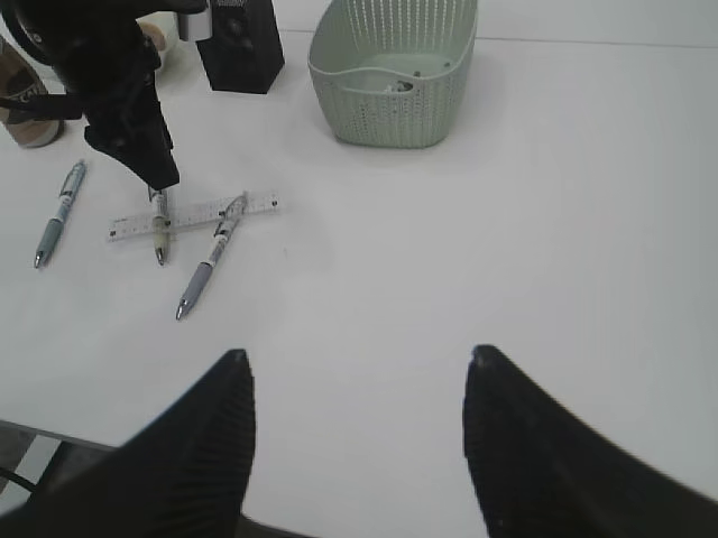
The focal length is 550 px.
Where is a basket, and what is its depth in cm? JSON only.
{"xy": [393, 79], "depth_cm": 52.0}
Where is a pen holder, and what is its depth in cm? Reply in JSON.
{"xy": [241, 46], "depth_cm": 61.6}
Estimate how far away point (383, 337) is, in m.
0.43
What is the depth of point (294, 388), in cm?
40.7
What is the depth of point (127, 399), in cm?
41.5
